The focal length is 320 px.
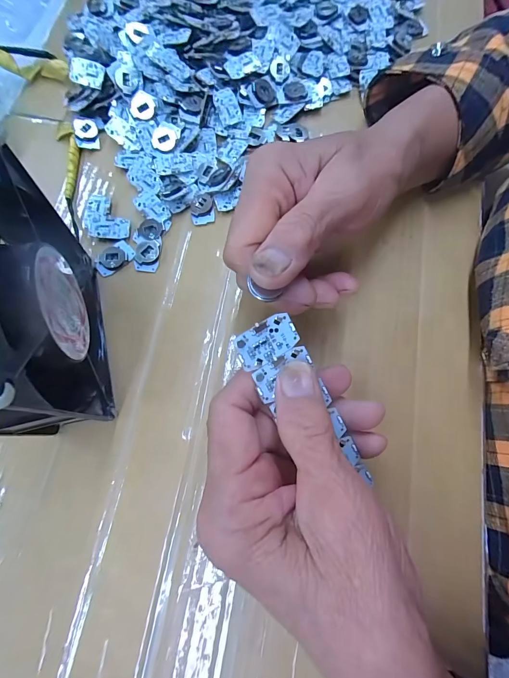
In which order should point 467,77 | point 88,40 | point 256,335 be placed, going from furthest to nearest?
point 88,40, point 467,77, point 256,335

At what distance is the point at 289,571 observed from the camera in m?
0.10

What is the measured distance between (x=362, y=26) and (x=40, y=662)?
20.95 inches

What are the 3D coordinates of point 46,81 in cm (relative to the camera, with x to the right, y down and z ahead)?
(-18.6, -23.1, 28.3)

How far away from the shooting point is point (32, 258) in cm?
14.6

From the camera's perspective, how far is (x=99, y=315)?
0.752 ft

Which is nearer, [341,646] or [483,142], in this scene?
[341,646]

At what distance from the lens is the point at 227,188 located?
0.796ft

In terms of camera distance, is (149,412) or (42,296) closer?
(42,296)

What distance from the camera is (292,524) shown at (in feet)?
0.39

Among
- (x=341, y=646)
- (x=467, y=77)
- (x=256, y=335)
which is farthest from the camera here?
(x=467, y=77)

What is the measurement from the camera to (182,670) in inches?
6.81

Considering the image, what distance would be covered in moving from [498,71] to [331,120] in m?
0.12

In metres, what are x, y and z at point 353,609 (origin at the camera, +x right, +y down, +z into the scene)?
(0.031, 0.084, 0.098)

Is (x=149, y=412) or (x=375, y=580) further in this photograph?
(x=149, y=412)

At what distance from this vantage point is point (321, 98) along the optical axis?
0.899 ft

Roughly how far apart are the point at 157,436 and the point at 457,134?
27.7 cm

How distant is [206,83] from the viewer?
0.861ft

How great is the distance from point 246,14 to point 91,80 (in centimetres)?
15.1

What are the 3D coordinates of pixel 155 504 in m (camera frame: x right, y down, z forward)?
(-0.063, 0.104, 0.199)

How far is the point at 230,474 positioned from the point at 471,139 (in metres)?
0.25

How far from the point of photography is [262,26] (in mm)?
279

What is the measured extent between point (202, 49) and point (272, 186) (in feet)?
0.70
